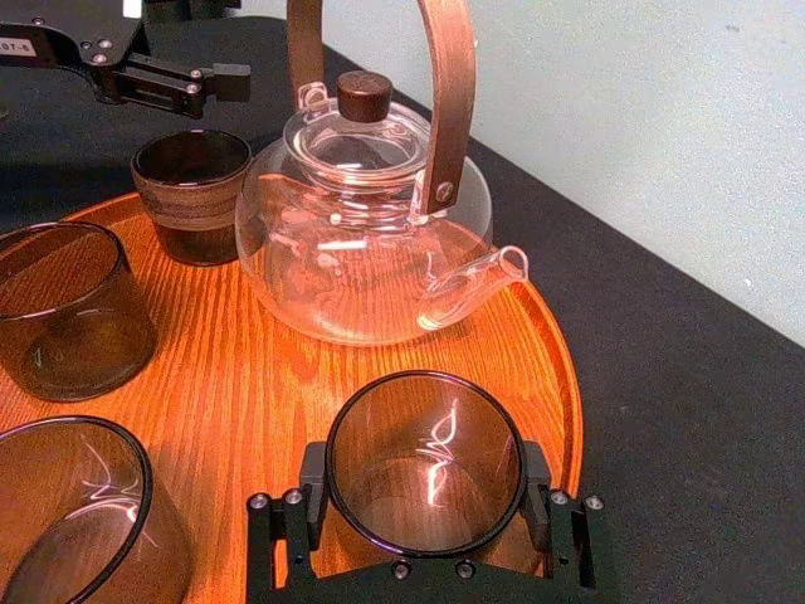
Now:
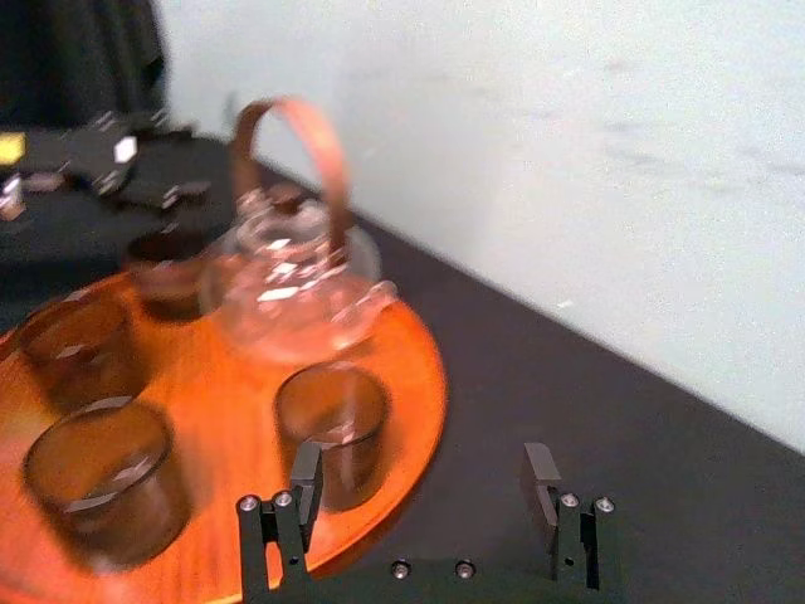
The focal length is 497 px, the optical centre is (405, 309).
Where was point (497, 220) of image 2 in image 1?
[658, 152]
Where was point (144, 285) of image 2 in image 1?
[160, 206]
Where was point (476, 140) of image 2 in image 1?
[649, 24]
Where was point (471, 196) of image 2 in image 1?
[621, 114]
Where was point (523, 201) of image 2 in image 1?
[712, 126]
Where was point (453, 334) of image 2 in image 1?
[583, 314]
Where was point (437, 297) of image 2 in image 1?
[558, 255]
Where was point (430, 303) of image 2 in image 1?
[549, 264]
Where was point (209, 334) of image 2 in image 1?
[246, 283]
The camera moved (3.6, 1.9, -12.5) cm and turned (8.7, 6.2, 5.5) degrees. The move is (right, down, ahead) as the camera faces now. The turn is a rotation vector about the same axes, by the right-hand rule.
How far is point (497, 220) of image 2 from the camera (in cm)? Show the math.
Same point in image 1: (658, 152)
Lens distortion: small
Without the rotation = (658, 152) rotated by (-8.7, -6.2, -5.5) degrees = (575, 218)
Parallax in x = 575 - 497 = 78 px
Pixels from centre = 575 - 405 = 170 px
Depth = (focal length · move right - pixels from centre · move ahead) / parallax = (497 · 3.6 - 170 · (-12.5)) / 78 = (1789.2 - (-2125)) / 78 = 3914.2 / 78 = 50.2 cm
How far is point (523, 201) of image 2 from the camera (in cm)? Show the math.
Same point in image 1: (712, 126)
Lens distortion: small
Without the rotation = (712, 126) rotated by (-8.7, -6.2, -5.5) degrees = (617, 192)
Parallax in x = 617 - 523 = 94 px
Pixels from centre = 617 - 405 = 212 px
Depth = (focal length · move right - pixels from centre · move ahead) / parallax = (497 · 3.6 - 212 · (-12.5)) / 94 = (1789.2 - (-2650)) / 94 = 4439.2 / 94 = 47.2 cm
